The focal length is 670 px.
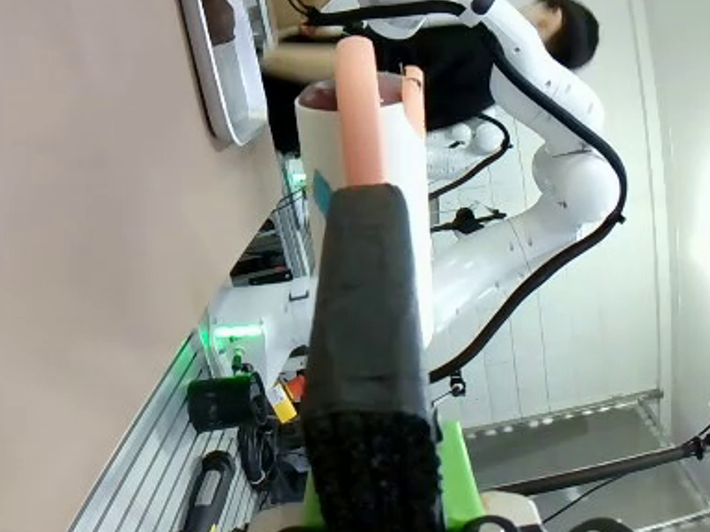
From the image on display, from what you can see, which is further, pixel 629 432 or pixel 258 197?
pixel 629 432

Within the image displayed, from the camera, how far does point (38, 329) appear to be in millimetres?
361

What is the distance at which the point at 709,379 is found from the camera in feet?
11.919

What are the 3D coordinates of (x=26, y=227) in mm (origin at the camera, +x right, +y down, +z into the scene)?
(-195, -24, 366)

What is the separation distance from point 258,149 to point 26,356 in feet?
2.566

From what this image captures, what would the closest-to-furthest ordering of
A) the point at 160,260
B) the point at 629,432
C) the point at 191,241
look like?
the point at 160,260 → the point at 191,241 → the point at 629,432

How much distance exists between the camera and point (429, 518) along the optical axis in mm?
99

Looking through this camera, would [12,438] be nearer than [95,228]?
Yes

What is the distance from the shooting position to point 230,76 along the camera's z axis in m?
0.965

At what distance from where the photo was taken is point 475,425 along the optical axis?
468.3 centimetres

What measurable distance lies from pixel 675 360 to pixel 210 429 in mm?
3982

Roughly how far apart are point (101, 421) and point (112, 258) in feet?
0.419

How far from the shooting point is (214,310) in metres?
1.094

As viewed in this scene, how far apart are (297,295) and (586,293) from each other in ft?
11.909

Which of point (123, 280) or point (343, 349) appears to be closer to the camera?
point (343, 349)

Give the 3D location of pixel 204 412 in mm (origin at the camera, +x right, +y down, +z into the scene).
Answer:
(-225, 217, 965)

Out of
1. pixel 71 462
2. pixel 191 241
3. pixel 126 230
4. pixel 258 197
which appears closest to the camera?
pixel 71 462

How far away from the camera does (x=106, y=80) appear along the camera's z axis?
514 millimetres

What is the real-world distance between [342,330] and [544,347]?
458.2 cm

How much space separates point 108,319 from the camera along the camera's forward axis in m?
0.455

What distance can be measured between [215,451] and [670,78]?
3.558m

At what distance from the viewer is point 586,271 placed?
4300 millimetres

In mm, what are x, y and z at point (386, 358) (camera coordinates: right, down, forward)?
(5, 14, 98)
